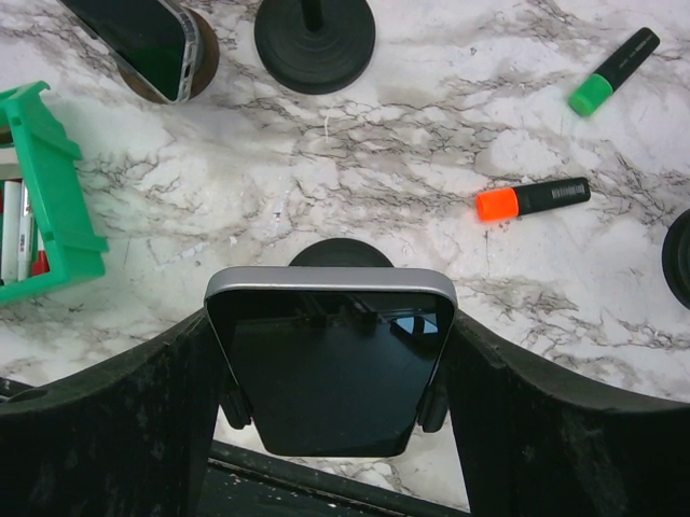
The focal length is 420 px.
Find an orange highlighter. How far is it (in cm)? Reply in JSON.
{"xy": [523, 199], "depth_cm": 38.0}
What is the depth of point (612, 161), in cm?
40.2
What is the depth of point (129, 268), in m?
0.381
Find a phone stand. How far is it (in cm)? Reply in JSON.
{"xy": [315, 43], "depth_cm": 37.9}
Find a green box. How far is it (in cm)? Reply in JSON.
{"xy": [46, 153], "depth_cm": 33.5}
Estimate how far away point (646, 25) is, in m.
0.411
